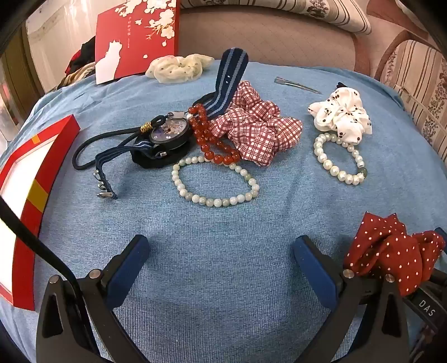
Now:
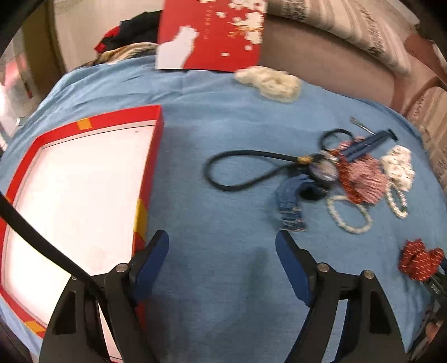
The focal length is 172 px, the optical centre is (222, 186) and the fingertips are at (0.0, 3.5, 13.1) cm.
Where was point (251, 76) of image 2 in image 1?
[153, 68]
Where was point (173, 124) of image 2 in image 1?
[83, 128]
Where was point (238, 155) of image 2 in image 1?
[100, 139]
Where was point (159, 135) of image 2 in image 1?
[66, 139]
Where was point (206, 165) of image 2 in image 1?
[75, 153]
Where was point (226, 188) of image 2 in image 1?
[79, 168]
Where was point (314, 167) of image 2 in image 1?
[157, 131]
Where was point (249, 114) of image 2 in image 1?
[135, 102]
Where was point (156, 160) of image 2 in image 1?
[64, 158]
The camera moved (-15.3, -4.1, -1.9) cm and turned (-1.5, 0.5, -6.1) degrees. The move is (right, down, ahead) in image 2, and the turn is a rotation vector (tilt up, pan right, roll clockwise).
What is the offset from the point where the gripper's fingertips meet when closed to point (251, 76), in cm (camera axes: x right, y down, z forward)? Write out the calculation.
Match in image 1: (153, 68)
Lens distortion: too large to triangulate
Estimated depth: about 25.0 cm
Right of the camera: about 5.1 cm
Down from the camera: about -19.1 cm
From the fingertips = (right, down, depth) - fingertips = (5.1, -19.1, 25.0) - (0.0, 3.5, 13.1) = (5.1, -22.6, 11.9) cm
Would the fingertips close on that exact spot? no
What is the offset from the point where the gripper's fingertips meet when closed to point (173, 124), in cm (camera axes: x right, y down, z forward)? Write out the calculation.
Match in image 1: (83, 128)
Lens distortion: too large to triangulate
Estimated depth: about 20.2 cm
Right of the camera: about -6.1 cm
Down from the camera: about -7.9 cm
From the fingertips = (right, down, depth) - fingertips = (-6.1, -7.9, 20.2) - (0.0, 3.5, 13.1) = (-6.1, -11.4, 7.1) cm
Would the fingertips close on that exact spot? no
